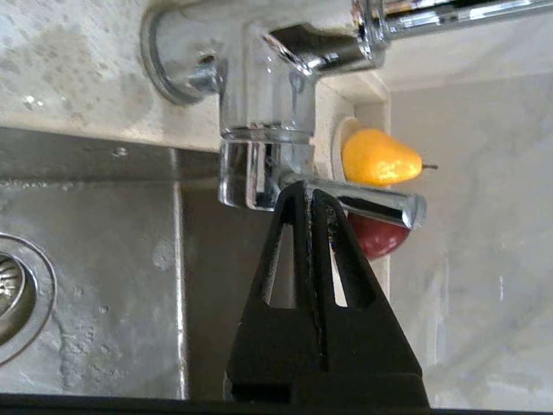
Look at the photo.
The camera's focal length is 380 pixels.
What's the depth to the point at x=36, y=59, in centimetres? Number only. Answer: 15
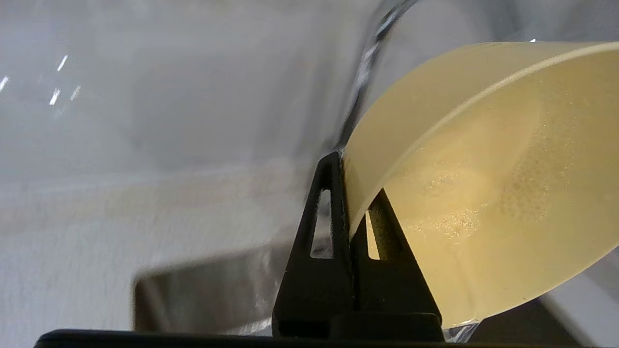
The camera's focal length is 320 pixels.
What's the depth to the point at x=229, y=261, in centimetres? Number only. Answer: 39
